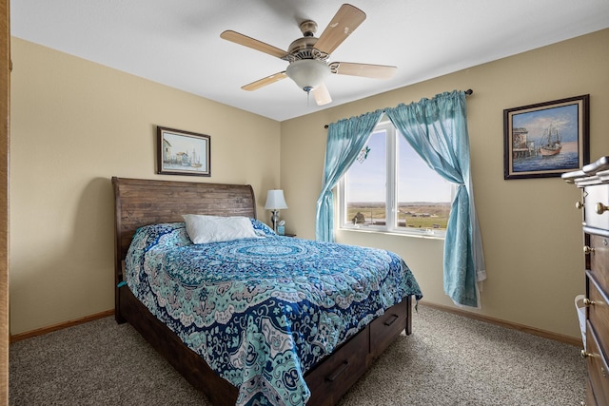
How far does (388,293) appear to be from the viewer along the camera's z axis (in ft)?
6.45

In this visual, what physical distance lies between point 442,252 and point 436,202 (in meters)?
0.56

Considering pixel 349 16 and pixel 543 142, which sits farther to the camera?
pixel 543 142

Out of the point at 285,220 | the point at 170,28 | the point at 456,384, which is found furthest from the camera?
the point at 285,220

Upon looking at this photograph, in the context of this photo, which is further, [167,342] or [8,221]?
[167,342]

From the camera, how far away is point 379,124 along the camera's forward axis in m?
3.40

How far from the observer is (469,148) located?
2.66 metres

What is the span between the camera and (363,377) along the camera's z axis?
179 centimetres

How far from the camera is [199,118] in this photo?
343cm

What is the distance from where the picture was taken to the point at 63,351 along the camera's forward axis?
209cm

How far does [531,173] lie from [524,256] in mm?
749

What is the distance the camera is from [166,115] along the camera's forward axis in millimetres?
3131

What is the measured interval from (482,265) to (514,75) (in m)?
1.80

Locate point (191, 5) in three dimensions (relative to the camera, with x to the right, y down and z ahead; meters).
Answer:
(-0.80, -1.40, 1.87)

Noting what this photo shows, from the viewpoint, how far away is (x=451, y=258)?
271cm

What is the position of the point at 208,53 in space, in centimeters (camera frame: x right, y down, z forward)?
(-89, -139, 247)

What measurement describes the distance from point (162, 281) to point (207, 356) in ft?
2.51

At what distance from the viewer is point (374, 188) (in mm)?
3471

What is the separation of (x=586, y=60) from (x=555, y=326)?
222 centimetres

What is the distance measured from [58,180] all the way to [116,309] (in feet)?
4.37

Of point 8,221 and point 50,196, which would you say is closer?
point 8,221

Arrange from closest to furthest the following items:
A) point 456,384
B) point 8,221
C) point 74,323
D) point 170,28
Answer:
point 8,221 < point 456,384 < point 170,28 < point 74,323

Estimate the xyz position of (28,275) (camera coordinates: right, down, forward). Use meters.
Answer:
(-2.39, 0.63, 2.29)
